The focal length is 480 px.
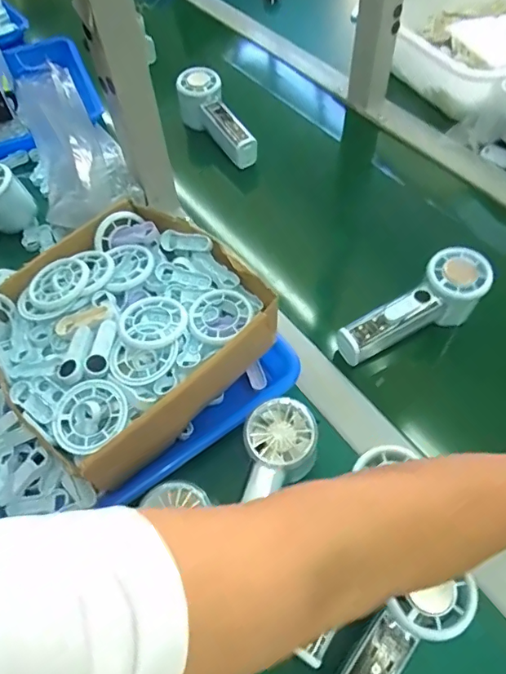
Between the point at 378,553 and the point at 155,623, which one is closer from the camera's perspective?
the point at 155,623

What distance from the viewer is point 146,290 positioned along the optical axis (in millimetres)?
439

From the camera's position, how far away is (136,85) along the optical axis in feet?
2.089

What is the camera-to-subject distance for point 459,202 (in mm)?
683

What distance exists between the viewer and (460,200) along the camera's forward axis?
0.679 meters

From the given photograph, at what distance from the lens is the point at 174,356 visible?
38.8 cm

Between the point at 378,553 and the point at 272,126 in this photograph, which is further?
the point at 272,126

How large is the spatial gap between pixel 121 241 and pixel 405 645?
39.7 cm

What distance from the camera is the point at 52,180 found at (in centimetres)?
54.8

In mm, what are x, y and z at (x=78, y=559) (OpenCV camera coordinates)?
(-61, 78, 170)

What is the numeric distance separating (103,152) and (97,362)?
10.57 inches

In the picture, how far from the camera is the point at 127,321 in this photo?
0.410 m

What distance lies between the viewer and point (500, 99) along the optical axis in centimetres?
53.8

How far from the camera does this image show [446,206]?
0.701m

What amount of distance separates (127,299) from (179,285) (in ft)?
0.160

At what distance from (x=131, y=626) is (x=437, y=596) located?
229mm

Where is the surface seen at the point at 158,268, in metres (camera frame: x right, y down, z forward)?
(-0.086, -0.063, 0.442)

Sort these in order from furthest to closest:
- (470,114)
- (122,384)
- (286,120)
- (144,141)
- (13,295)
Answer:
1. (286,120)
2. (144,141)
3. (470,114)
4. (13,295)
5. (122,384)

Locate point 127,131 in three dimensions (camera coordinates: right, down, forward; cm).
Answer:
(-19.2, -31.5, 74.0)

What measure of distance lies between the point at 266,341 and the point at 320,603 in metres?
0.233

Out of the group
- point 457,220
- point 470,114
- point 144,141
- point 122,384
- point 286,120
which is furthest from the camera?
point 286,120

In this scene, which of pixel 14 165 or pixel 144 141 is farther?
pixel 144 141

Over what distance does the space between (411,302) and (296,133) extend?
2.101ft
